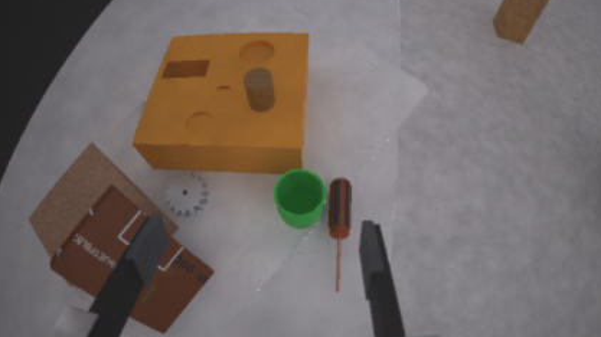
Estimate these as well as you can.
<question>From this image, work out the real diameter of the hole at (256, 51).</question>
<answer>0.042 m.</answer>
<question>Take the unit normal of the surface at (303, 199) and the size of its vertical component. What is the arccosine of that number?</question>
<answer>1 deg.</answer>
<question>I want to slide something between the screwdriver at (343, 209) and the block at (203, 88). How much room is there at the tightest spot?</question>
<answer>0.033 m.</answer>
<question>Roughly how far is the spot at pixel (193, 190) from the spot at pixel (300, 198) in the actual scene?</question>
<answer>0.115 m.</answer>
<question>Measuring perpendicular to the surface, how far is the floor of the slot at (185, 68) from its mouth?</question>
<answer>0.026 m.</answer>
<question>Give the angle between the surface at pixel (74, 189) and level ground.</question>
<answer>0 deg.</answer>
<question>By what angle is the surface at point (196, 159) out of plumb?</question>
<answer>0 deg.</answer>
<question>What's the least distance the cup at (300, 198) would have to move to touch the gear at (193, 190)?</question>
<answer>0.077 m.</answer>
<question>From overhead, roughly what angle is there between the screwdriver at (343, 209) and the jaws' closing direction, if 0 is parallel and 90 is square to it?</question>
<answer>88 deg.</answer>
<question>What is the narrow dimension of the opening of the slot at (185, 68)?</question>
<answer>0.028 m.</answer>
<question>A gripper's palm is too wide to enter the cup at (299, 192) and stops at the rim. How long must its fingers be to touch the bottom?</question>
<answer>0.040 m.</answer>
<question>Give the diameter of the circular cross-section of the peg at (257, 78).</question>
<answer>0.027 m.</answer>
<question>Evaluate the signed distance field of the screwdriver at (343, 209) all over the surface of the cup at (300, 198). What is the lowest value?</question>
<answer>0.006 m.</answer>
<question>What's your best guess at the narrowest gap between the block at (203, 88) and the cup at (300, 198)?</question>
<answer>0.014 m.</answer>
